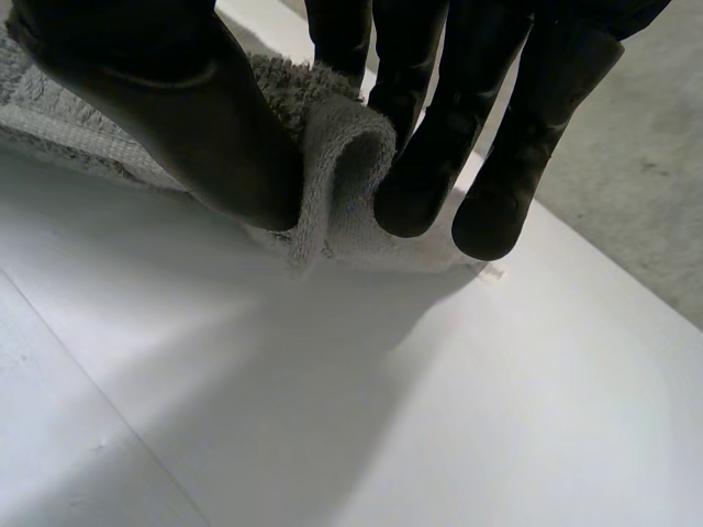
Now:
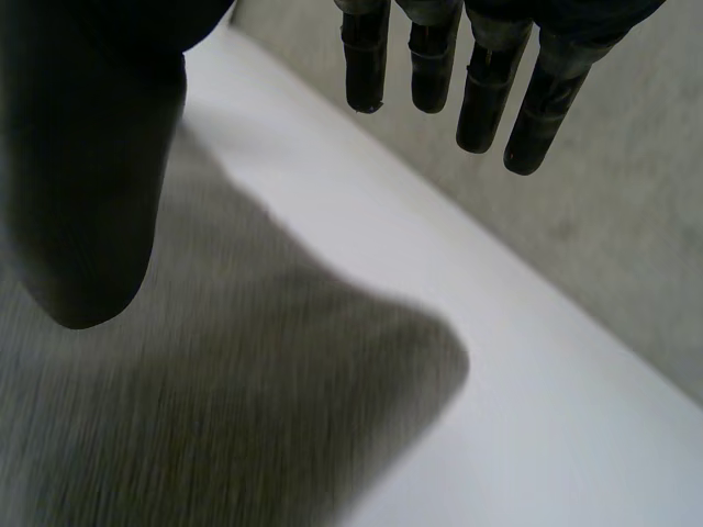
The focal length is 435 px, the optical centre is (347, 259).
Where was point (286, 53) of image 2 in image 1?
out of view
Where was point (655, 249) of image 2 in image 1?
[584, 104]
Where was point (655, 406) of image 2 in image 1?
[570, 267]
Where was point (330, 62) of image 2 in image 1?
out of view
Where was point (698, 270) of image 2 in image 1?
[627, 123]
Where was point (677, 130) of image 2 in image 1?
out of view
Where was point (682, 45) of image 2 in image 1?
out of view
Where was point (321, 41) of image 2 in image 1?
out of view
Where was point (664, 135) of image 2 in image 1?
out of view
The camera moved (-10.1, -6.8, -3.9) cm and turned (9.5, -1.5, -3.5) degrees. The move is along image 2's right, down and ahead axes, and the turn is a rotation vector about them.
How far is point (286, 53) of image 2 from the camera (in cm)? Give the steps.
Match in image 1: out of view, so can't triangulate
Depth ≈ 85.3 cm
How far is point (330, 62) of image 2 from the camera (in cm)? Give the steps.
Match in image 1: out of view, so can't triangulate
Depth ≈ 79.8 cm
